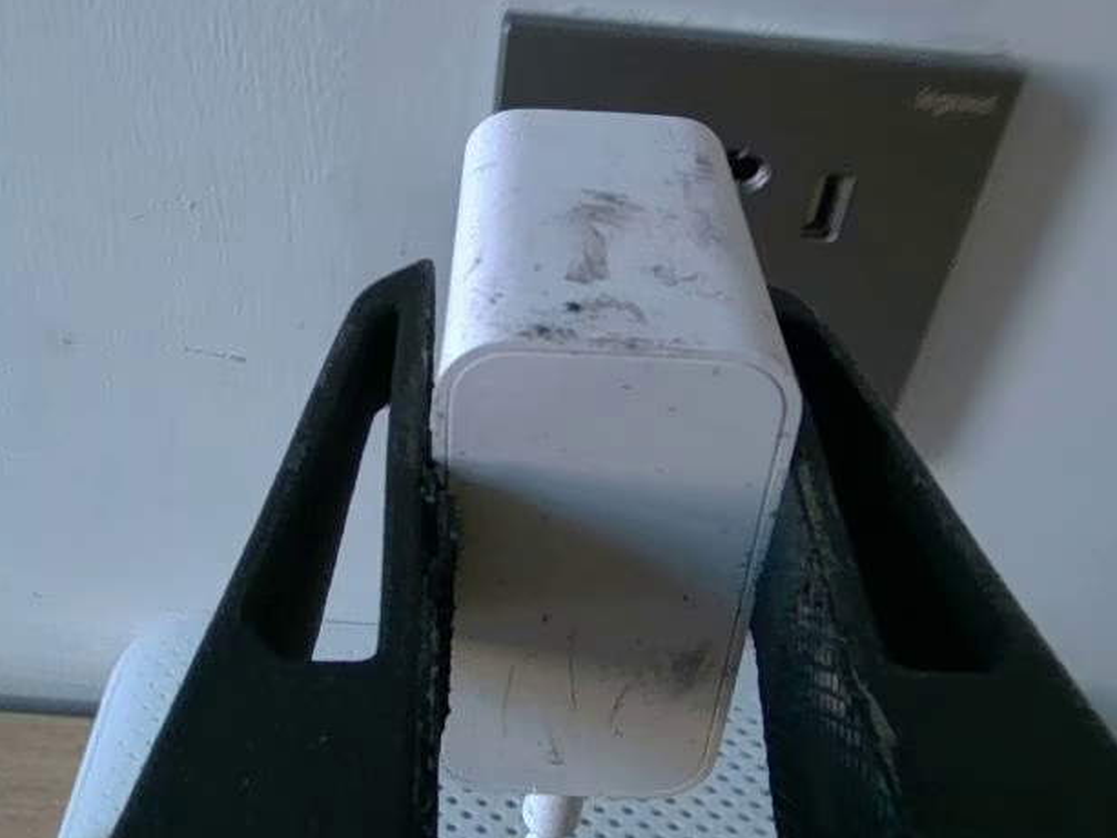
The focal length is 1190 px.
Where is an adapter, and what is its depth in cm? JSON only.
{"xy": [613, 452], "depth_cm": 9.6}
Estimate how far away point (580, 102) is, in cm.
20.3
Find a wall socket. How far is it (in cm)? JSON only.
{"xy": [862, 181], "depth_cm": 20.9}
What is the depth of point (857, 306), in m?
0.223
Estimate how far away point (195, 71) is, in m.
0.216
